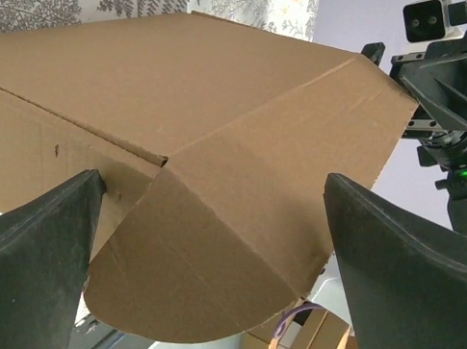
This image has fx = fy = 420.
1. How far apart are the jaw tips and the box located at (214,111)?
Approx. 3.9 centimeters.
